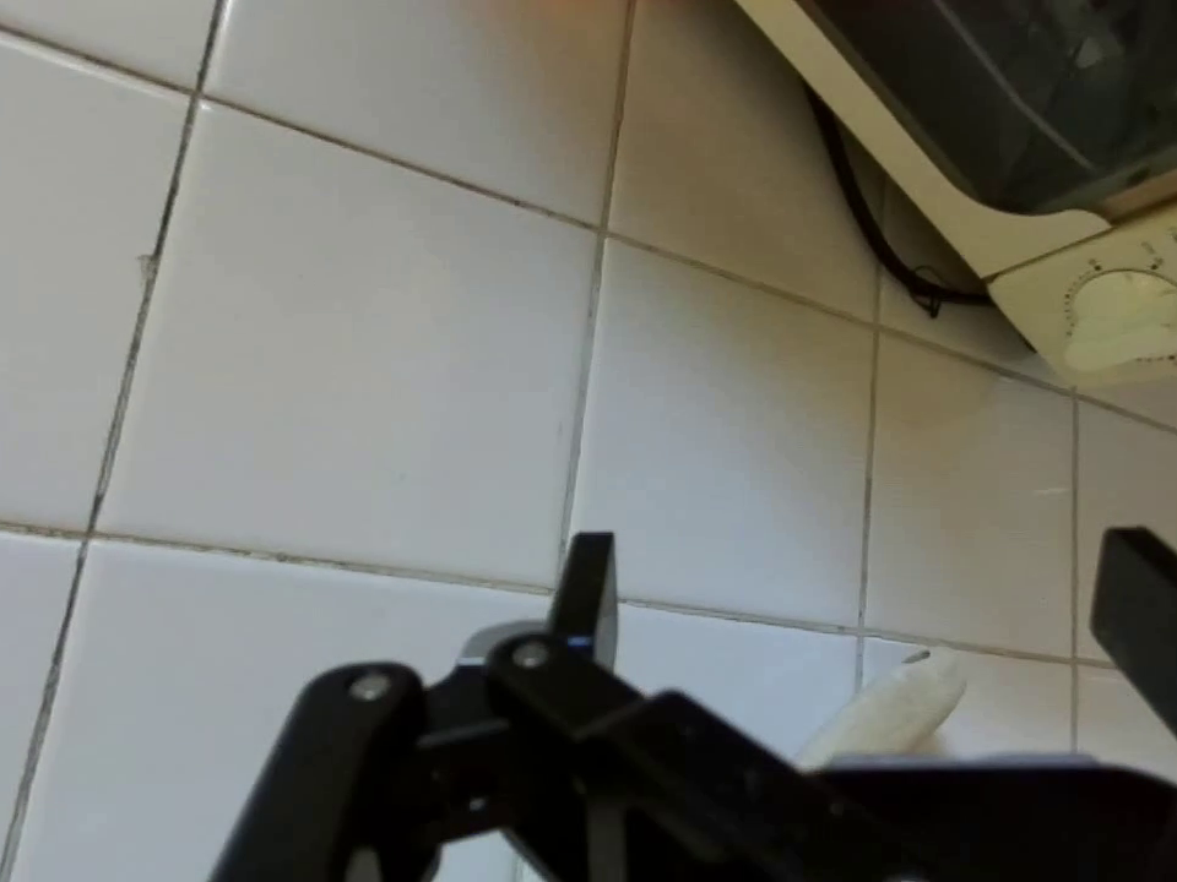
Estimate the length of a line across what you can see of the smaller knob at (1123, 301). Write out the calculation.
Real span ~ 3.0 cm
Opposite edges: (1117, 270), (1136, 360)
Apparent span = sqrt((1136 - 1117)**2 + (360 - 270)**2) = 92 px
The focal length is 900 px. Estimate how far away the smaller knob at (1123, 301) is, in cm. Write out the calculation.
Distance from the camera = focal length * real span / apparent span = 900 * 3.0 / 92 = 29.3 cm
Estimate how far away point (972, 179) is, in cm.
29.6
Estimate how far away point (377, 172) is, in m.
0.24
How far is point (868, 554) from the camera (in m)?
0.31
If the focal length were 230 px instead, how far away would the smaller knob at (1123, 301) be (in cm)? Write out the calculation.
Distance from the camera = focal length * real span / apparent span = 230 * 3.0 / 92 = 7.5 cm
